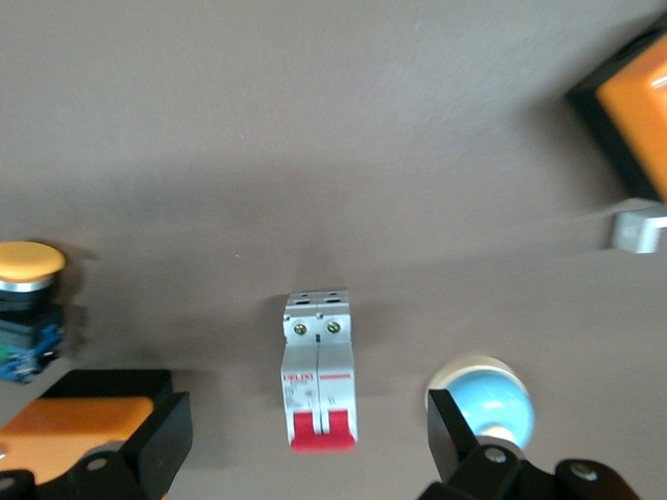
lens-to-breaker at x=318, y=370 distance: 19.5 centimeters
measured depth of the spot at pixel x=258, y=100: 22.3 centimeters
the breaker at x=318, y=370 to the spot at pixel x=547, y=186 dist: 16.9 centimeters
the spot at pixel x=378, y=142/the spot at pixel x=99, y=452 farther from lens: The spot at pixel x=378, y=142
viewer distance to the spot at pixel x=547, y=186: 23.6 centimeters
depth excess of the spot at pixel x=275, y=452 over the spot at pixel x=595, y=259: 3.7 centimeters
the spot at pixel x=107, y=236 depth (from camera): 24.3 centimeters
